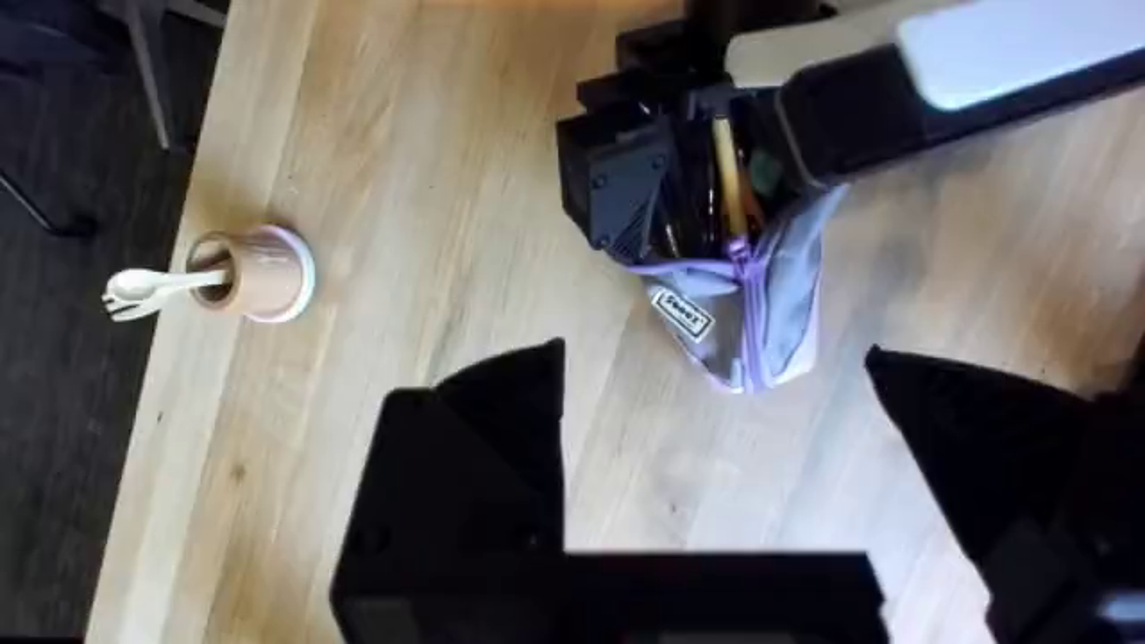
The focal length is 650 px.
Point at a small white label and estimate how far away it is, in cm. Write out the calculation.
Location: (689, 319)
Edges: (656, 288), (705, 332)
Span in pixels = √((705 - 656)² + (332 - 288)²) = 66 px
Actual span ≈ 3.9 cm
Distance = focal length × actual span / span in pixels = 650 × 3.9 / 66 = 38.4 cm
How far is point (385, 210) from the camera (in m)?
0.52
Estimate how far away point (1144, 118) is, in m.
0.37
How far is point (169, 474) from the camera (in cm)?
58.6
